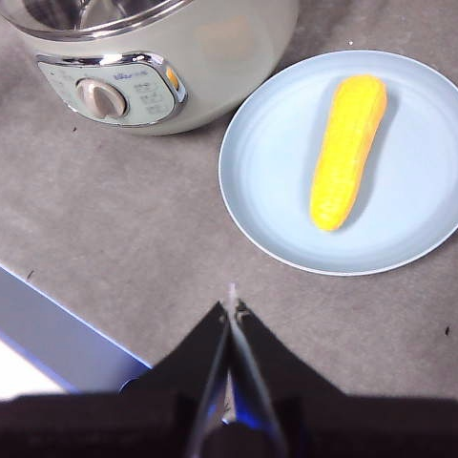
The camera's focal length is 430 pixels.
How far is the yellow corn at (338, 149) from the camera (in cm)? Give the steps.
Real span ≈ 3.4 cm
Opposite edges: (322, 144), (365, 158)
Span in the image = √((365 - 322)² + (158 - 144)²) = 45 px
Depth = focal length × real span / span in the image = 430 × 3.4 / 45 = 32.5 cm
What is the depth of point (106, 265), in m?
0.376
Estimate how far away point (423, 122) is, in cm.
35.1
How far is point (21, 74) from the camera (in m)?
0.506
